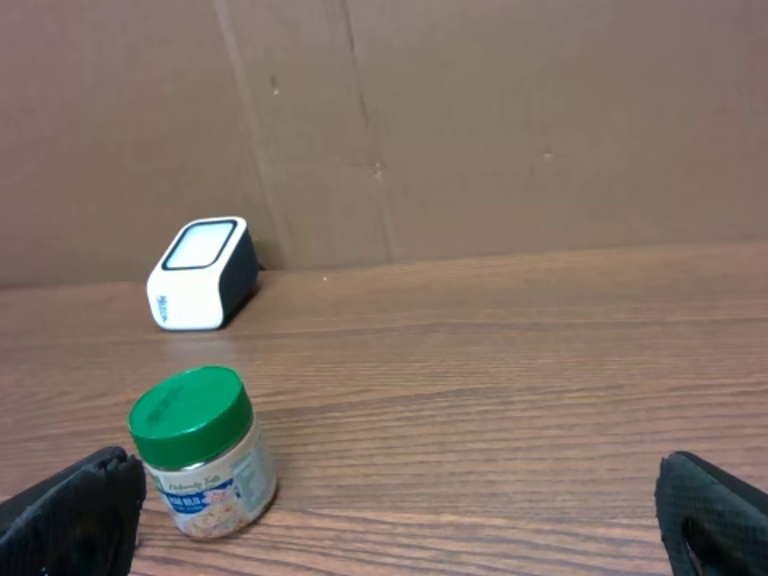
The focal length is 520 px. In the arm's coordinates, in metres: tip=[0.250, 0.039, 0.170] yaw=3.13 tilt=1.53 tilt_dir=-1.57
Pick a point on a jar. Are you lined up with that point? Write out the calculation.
Jar: pixel (196, 431)
Spot straight below the gripper: below the picture
Gap right in the picture ~ -0.134 m
Gap up in the picture ~ 0.143 m
Picture right, in the arm's axes = (cos(yaw), sin(yaw)) = (cos(3.13), sin(3.13)) = (-1.000, 0.012)
Picture up, in the arm's axes = (-sin(yaw), cos(yaw)) = (-0.012, -1.000)
Move = gap right * picture right + gap up * picture up = -0.134 * (-1.000, 0.012) + 0.143 * (-0.012, -1.000) = (0.132, -0.145) m
Goal = tip + move = (0.250, 0.039) + (0.132, -0.145) = (0.382, -0.106) m
Length of the move = sqrt(0.132**2 + (-0.145)**2) = 0.196 m
Lined up (within 0.02 m)? 0.196 >= 0.02, so no
